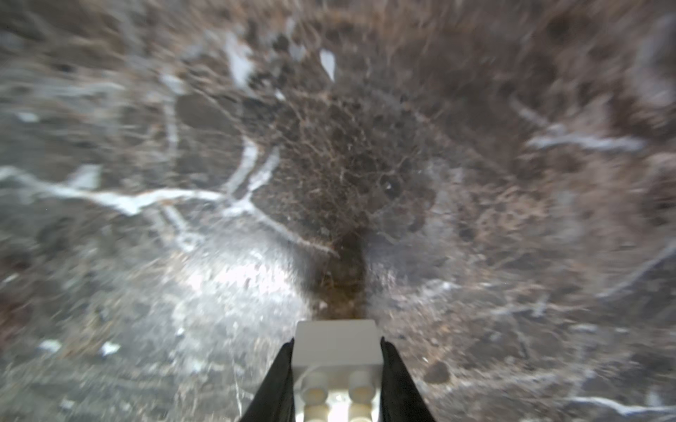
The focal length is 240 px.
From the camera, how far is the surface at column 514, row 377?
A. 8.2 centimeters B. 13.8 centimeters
B. 13.8 centimeters
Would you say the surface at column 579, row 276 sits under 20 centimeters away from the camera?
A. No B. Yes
B. Yes
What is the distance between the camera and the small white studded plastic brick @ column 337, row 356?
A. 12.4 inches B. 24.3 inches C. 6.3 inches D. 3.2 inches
D. 3.2 inches
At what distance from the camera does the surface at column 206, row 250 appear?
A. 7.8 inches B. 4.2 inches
B. 4.2 inches
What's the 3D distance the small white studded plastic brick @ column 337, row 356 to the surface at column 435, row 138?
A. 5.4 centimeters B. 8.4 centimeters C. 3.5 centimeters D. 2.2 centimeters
B. 8.4 centimeters
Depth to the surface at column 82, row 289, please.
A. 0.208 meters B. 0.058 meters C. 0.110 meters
C. 0.110 meters
